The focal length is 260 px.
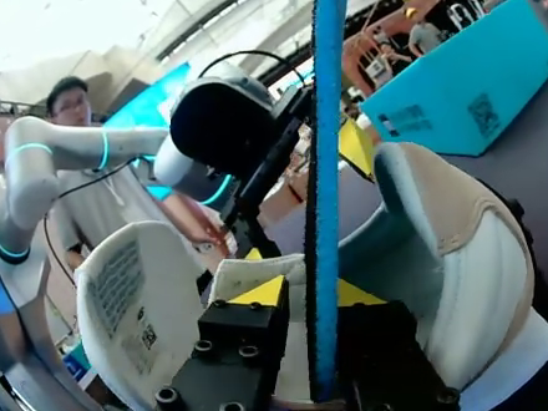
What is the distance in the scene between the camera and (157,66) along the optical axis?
16.581 feet

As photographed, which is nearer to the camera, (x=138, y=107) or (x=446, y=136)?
(x=446, y=136)

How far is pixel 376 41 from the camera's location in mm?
5717

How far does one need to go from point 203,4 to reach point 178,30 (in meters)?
0.83

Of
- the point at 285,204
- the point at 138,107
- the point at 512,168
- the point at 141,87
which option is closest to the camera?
the point at 512,168

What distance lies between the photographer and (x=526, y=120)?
0.20 metres

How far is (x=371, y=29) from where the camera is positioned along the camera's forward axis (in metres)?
5.67

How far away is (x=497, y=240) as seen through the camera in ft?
0.19

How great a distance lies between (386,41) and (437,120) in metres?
7.31

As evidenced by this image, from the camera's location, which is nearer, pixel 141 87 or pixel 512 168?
pixel 512 168

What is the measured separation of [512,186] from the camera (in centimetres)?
16.1

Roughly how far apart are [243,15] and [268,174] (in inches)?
261.13

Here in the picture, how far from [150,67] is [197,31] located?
1419 millimetres

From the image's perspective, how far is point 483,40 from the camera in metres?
0.20

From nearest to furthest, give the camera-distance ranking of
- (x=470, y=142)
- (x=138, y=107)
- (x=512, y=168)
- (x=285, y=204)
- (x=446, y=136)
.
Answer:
(x=512, y=168), (x=470, y=142), (x=446, y=136), (x=138, y=107), (x=285, y=204)

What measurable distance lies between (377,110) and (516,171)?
0.35 m

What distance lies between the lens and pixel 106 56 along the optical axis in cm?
413.5

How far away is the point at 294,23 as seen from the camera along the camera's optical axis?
550.5 centimetres

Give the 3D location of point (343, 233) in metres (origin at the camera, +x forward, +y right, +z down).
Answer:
(0.390, 0.104, 0.044)

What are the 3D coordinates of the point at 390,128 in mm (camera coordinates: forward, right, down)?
(485, 237, -156)

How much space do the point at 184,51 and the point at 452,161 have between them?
663.1 cm

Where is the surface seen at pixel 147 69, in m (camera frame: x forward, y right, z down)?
(4.949, -3.022, -3.000)

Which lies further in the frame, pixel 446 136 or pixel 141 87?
pixel 141 87
